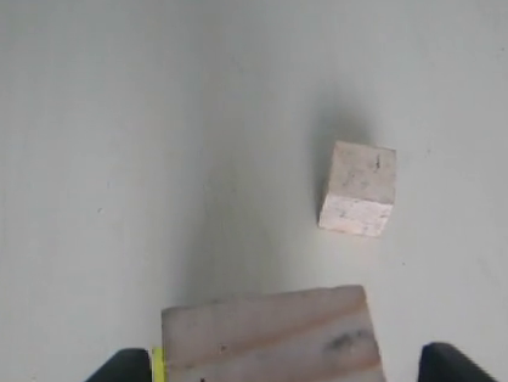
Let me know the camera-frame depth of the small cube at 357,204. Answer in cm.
34.9cm
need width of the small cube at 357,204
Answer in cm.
3.9cm
